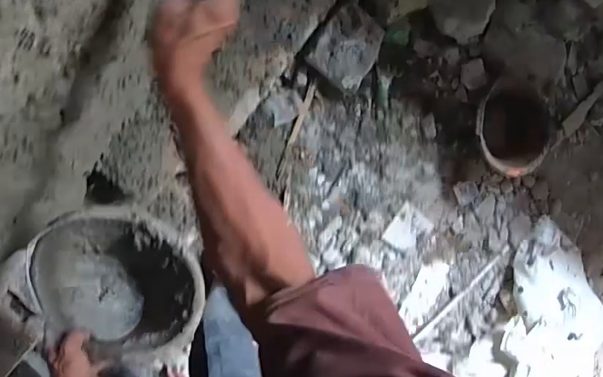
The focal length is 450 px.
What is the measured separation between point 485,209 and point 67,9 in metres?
1.366

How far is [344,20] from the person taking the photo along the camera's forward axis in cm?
113.5

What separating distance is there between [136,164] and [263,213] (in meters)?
0.716

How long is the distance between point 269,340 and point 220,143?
175mm

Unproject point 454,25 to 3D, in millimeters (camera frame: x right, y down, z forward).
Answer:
(474, -445, 1216)

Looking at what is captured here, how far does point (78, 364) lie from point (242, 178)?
0.328 m

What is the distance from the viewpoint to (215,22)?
373 mm

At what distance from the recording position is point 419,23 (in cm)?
126.0

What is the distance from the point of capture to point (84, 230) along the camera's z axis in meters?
0.658

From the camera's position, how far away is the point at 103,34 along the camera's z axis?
1.431 feet

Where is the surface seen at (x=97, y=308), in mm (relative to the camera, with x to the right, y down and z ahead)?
(-345, 222, 722)

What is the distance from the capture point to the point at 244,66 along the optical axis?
40.31 inches

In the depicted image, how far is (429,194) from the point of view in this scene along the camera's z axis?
1.364 metres

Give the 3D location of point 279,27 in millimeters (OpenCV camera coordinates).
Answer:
(-41, -379, 1029)

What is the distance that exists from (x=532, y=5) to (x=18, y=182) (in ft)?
4.572

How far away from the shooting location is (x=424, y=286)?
4.639 ft

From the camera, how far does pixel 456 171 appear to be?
1.354m
